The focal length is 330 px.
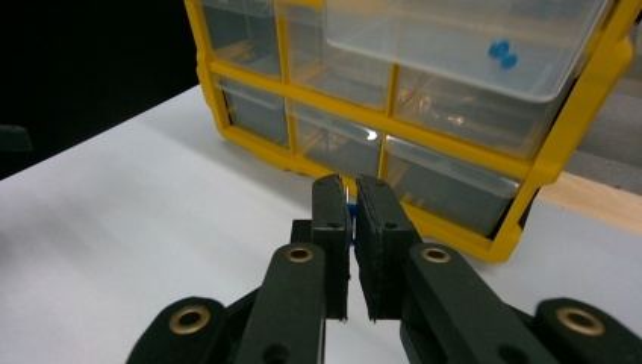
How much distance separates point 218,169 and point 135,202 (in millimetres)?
107

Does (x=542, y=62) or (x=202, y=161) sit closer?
(x=542, y=62)

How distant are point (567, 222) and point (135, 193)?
50.0 centimetres

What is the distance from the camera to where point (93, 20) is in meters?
1.107

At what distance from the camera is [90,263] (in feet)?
1.102

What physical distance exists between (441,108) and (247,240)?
0.753 feet

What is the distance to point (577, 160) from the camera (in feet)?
4.427

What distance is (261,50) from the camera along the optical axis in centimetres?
34.7

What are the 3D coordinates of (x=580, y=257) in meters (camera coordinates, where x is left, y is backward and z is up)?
(-0.254, -0.318, -0.073)

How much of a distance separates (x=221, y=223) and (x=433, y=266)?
1.092 ft

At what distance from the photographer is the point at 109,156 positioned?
46.9 centimetres

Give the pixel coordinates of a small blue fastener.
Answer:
[352, 213]

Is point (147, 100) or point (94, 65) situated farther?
point (147, 100)

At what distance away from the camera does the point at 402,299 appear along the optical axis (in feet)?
0.245

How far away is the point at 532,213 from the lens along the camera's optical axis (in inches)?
14.23

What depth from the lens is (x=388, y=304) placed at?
76mm

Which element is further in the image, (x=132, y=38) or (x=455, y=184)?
(x=132, y=38)

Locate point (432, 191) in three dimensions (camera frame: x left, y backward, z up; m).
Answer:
(-0.108, -0.317, -0.010)
